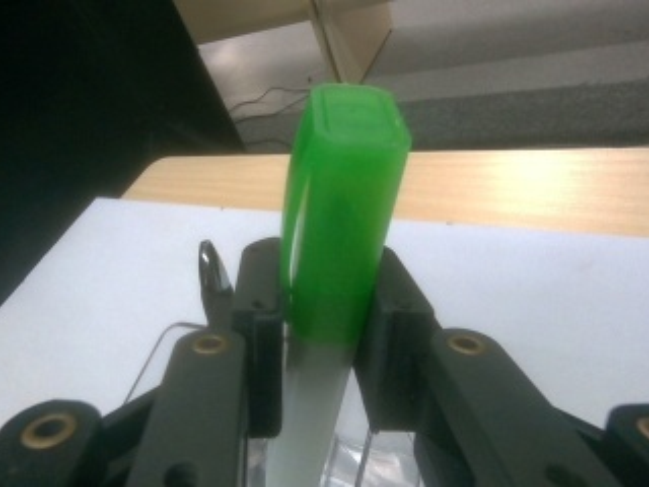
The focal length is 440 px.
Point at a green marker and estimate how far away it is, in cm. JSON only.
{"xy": [351, 147], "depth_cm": 6.9}
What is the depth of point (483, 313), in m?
0.238
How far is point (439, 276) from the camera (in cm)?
26.4
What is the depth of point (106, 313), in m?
0.361
